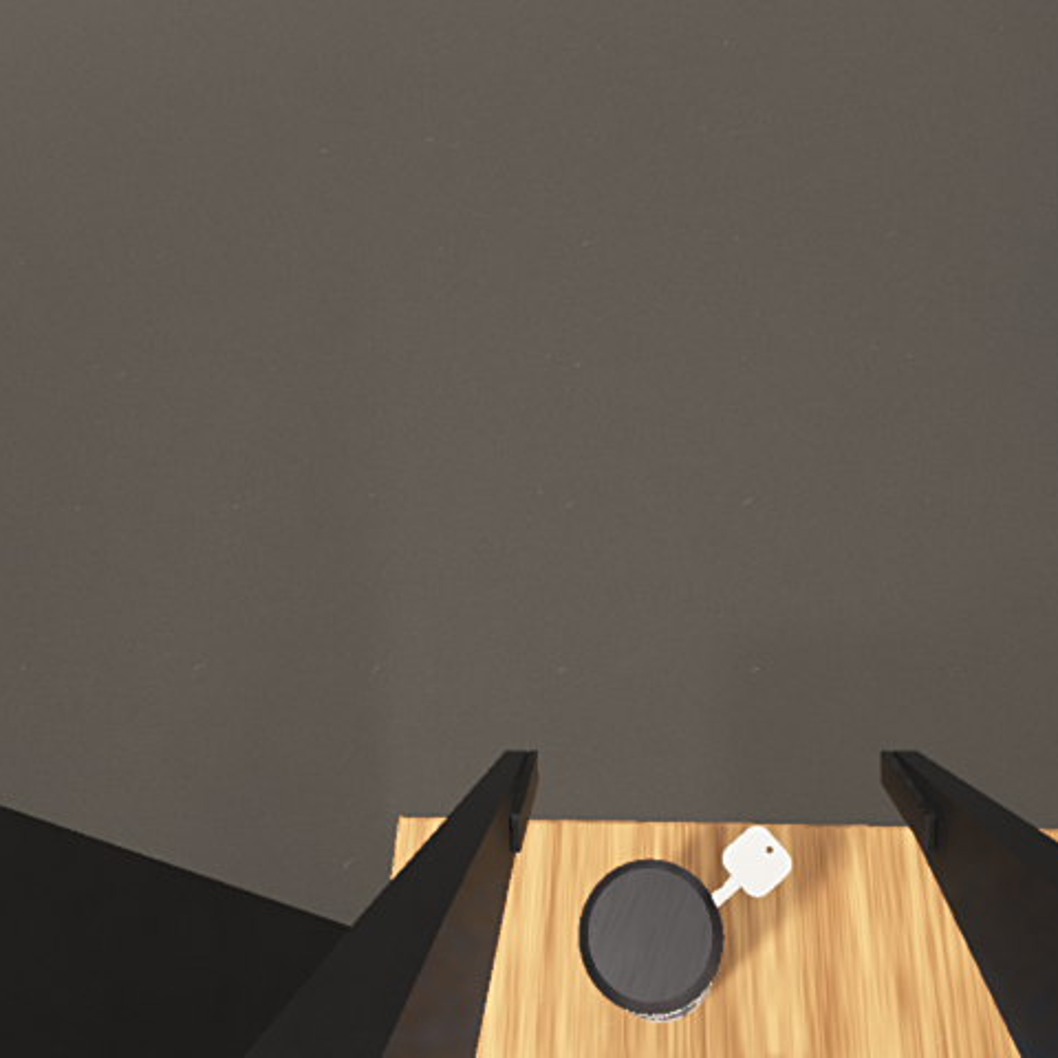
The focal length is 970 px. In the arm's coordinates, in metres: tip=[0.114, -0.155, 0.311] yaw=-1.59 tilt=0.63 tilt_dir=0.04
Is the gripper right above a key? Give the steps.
Key: pixel (752, 865)
Going straight down, the gripper lands at: (695, 930)
Gap right in the picture ≈ 0.031 m
Gap up in the picture ≈ 0.043 m
Picture right, in the arm's axes = (cos(yaw), sin(yaw)) = (cos(-1.59), sin(-1.59)) = (-0.019, -1.000)
Picture up, in the arm's axes = (-sin(yaw), cos(yaw)) = (1.000, -0.019)
Move = gap right * picture right + gap up * picture up = 0.031 * (-0.019, -1.000) + 0.043 * (1.000, -0.019) = (0.042, -0.032) m
Goal = tip + move = (0.114, -0.155) + (0.042, -0.032) = (0.156, -0.187) m
Length of the move = sqrt(0.042^2 + (-0.032)^2) = 0.053 m
Lined up (within 0.02 m)? 0.053 >= 0.02, so no
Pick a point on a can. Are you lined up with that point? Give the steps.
Can: pixel (651, 940)
Going straight down, the gripper lands at: (695, 930)
Gap right in the picture ≈ -0.016 m
Gap up in the picture ≈ -0.003 m
Picture right, in the arm's axes = (cos(yaw), sin(yaw)) = (cos(-1.59), sin(-1.59)) = (-0.019, -1.000)
Picture up, in the arm's axes = (-sin(yaw), cos(yaw)) = (1.000, -0.019)
Move = gap right * picture right + gap up * picture up = -0.016 * (-0.019, -1.000) + (-0.003) * (1.000, -0.019) = (-0.003, 0.016) m
Goal = tip + move = (0.114, -0.155) + (-0.003, 0.016) = (0.111, -0.139) m
Length of the move = sqrt((-0.003)^2 + 0.016^2) = 0.016 m
Lined up (within 0.02 m)? 0.016 < 0.02, so yes
